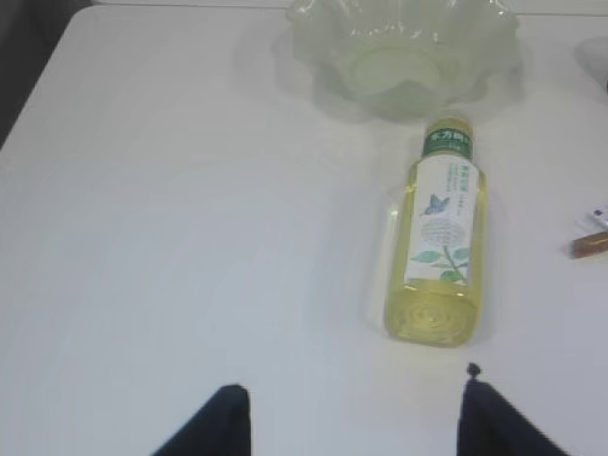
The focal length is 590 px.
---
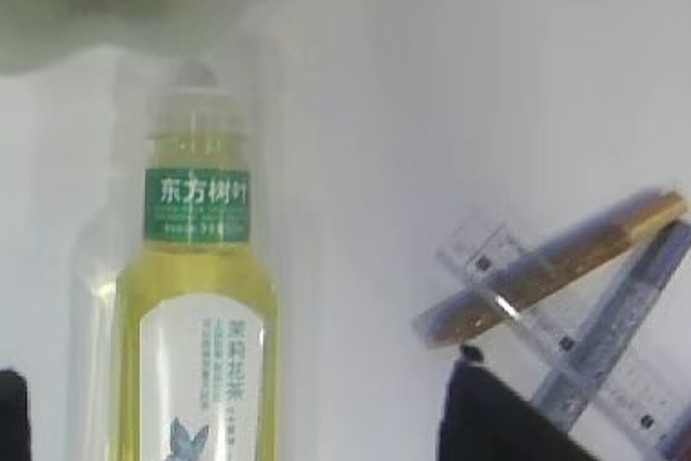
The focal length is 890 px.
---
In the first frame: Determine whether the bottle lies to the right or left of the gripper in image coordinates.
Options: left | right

right

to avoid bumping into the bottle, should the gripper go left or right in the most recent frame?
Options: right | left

right

